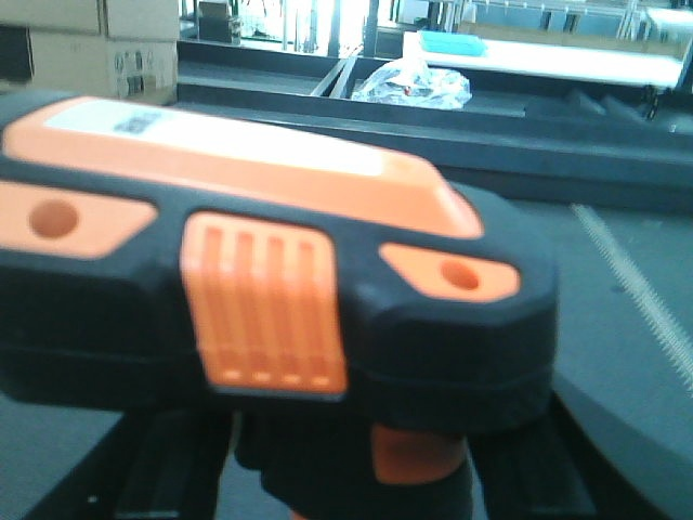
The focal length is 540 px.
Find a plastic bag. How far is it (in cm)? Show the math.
Pixel: (405, 81)
Opposite edges: (368, 77), (469, 88)
Size in the image = sqrt((469 - 368)**2 + (88 - 77)**2) = 102 px
Real size ~ 28.5 cm
Depth = focal length * real size / size in the image = 540 * 28.5 / 102 = 150.9 cm
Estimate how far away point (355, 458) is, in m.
0.096
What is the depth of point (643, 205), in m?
0.755
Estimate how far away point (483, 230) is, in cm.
8.1
